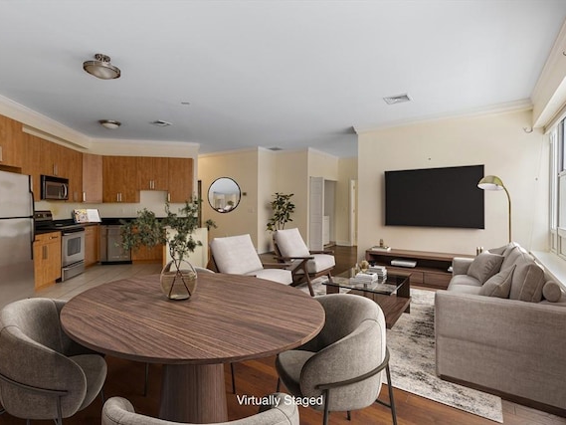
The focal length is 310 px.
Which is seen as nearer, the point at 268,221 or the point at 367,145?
the point at 367,145

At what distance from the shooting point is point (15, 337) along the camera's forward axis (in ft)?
3.94

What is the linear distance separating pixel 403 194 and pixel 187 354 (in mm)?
4740

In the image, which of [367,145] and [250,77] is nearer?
[250,77]

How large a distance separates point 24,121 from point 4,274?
231 centimetres

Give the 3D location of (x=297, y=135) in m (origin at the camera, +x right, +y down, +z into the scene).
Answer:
(0.30, -1.54, 6.29)

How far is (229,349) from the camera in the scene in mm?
1059

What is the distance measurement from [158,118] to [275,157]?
359 cm

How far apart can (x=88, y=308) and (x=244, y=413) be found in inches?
42.2

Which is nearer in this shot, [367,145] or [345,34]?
[345,34]

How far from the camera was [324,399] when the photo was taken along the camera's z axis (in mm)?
1233

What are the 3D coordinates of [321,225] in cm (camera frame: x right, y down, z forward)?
(99, 33, 796)

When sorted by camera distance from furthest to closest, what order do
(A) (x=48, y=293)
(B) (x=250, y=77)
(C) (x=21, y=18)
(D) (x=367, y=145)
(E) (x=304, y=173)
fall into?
(E) (x=304, y=173) > (D) (x=367, y=145) > (A) (x=48, y=293) > (B) (x=250, y=77) > (C) (x=21, y=18)

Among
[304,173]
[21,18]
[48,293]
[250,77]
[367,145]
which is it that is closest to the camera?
[21,18]

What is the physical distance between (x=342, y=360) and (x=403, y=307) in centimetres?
216

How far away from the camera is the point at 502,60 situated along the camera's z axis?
309 cm

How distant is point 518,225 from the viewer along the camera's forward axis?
4.29m

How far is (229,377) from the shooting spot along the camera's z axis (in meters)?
2.23

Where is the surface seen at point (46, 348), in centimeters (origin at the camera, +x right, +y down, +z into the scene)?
(-93, 53, 121)

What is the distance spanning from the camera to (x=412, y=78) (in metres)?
3.47

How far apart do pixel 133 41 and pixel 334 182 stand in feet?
23.5

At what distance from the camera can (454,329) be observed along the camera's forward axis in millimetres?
2130

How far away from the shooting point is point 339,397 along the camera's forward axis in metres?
1.24
